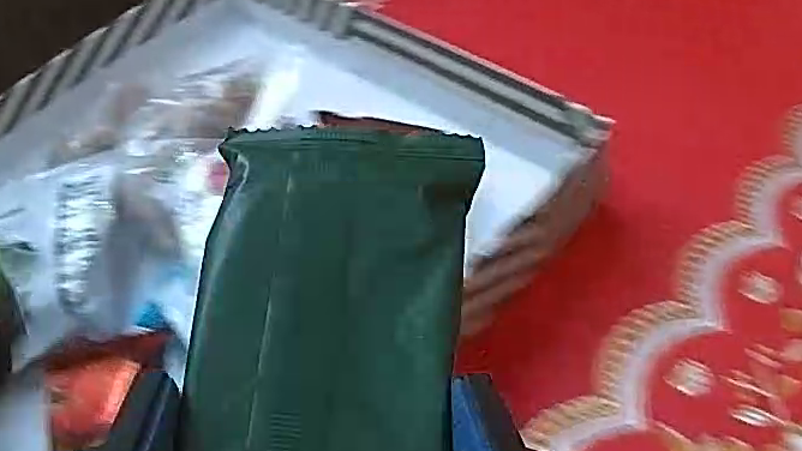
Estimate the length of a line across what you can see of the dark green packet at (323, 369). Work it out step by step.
True span ≈ 4.3 cm
Opposite edges: (189, 352), (448, 385)
Apparent span = √((448 - 189)² + (385 - 352)²) = 261 px
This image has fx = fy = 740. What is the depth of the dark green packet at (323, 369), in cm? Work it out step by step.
Depth = focal length × true span / apparent span = 740 × 4.3 / 261 = 12.2 cm
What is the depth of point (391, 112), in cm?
30.7
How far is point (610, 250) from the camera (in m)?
0.24
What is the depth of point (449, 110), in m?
0.29
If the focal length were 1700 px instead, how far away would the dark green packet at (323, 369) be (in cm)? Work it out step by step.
Depth = focal length × true span / apparent span = 1700 × 4.3 / 261 = 28.0 cm
